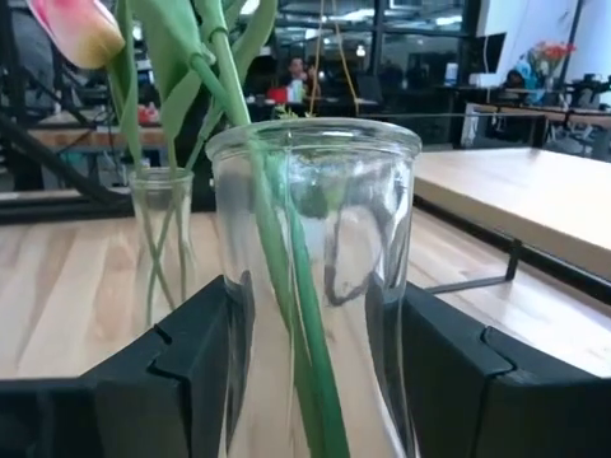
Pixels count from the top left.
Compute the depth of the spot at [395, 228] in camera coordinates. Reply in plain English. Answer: It's about 3.5 inches away.
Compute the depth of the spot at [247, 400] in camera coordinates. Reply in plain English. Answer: It's about 3.3 inches away.
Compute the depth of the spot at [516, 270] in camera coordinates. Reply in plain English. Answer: It's about 19.6 inches away.
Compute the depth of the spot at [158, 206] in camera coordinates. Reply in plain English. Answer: It's about 11.0 inches away.
